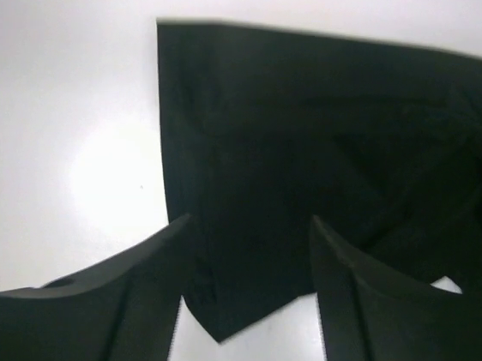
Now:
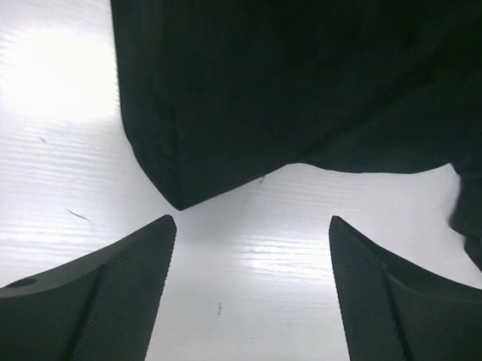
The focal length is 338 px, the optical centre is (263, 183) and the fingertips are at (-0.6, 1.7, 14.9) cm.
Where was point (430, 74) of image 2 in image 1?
[408, 211]
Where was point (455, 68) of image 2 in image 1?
[429, 202]
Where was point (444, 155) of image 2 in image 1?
[437, 272]
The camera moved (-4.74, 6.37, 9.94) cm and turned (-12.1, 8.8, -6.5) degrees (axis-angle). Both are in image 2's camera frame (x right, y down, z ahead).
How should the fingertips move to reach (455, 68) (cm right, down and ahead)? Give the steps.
Match in image 1: (429, 202)
Lens distortion: small
Corrected for the turn = (429, 202) rotated by (12.1, -8.8, 6.5) degrees = (370, 146)
Parallax in x = 370 - 455 = -85 px
Pixels from centre = 370 - 263 = 107 px
Depth = (focal length · move right - pixels from centre · move ahead) / parallax = (338 · (-4.74) - 107 · 9.94) / (-85) = (-1602.12 - 1063.58) / (-85) = -2665.7 / (-85) = 31.4 cm
Right of the camera ≈ 18.2 cm
Down from the camera ≈ -10.8 cm
From the fingertips = (right, down, depth) - fingertips = (18.2, -10.8, 31.4) - (-0.6, 1.7, 14.9) = (18.8, -12.5, 16.5) cm
If I closed now, would that point be between the fingertips? no
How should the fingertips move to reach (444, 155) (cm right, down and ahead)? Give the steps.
Match in image 1: (437, 272)
Lens distortion: small
Corrected for the turn = (437, 272) rotated by (12.1, -8.8, 6.5) degrees = (365, 210)
Parallax in x = 365 - 444 = -79 px
Pixels from centre = 365 - 263 = 102 px
Depth = (focal length · move right - pixels from centre · move ahead) / parallax = (338 · (-4.74) - 102 · 9.94) / (-79) = (-1602.12 - 1013.88) / (-79) = -2616 / (-79) = 33.1 cm
Right of the camera ≈ 18.0 cm
Down from the camera ≈ -2.7 cm
From the fingertips = (right, down, depth) - fingertips = (18.0, -2.7, 33.1) - (-0.6, 1.7, 14.9) = (18.6, -4.4, 18.2) cm
If I closed now, would that point be between the fingertips? no
